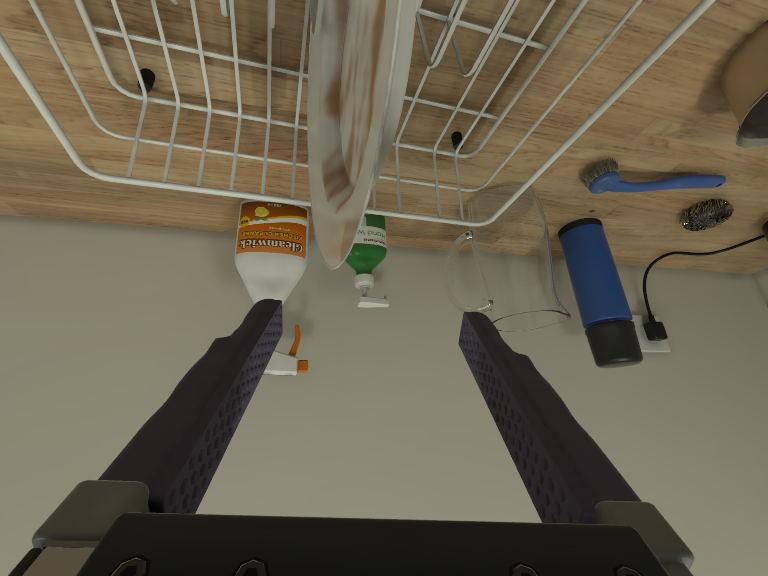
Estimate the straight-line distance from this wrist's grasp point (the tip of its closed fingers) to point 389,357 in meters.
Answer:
0.49

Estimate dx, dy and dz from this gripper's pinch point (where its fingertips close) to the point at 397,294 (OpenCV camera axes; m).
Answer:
(0.031, -0.003, 0.534)

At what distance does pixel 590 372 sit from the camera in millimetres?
741

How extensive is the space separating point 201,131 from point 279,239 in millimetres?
167

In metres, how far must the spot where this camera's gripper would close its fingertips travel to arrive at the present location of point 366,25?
0.18

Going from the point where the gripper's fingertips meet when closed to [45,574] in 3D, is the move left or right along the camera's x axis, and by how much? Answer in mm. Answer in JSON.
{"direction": "left", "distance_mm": 44}

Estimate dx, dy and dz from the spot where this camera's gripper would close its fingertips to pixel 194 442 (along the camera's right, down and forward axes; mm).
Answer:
(-37, 19, -86)

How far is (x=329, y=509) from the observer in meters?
0.54

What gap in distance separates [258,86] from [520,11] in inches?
10.65

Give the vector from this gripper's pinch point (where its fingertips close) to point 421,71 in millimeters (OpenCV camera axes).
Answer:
(45, -246, 222)

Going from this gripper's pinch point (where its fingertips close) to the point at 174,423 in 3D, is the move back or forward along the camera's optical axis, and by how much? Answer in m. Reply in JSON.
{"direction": "back", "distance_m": 0.082}

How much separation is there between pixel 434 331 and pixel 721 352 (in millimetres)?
711

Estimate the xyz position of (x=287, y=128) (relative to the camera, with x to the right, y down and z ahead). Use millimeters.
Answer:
(-118, -196, 450)

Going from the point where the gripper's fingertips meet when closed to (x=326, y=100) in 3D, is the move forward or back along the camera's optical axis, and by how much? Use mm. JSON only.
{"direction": "forward", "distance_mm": 132}

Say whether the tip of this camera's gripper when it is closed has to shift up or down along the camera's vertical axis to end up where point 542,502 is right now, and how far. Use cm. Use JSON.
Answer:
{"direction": "down", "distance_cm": 3.6}

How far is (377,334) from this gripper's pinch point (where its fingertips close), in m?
0.50

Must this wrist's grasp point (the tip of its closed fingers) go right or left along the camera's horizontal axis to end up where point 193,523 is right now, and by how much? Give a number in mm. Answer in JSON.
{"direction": "left", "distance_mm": 23}

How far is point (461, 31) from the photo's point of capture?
353mm

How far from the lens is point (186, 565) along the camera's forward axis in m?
0.05

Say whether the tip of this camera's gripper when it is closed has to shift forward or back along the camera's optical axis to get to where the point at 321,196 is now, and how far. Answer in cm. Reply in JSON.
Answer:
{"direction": "forward", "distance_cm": 12.5}
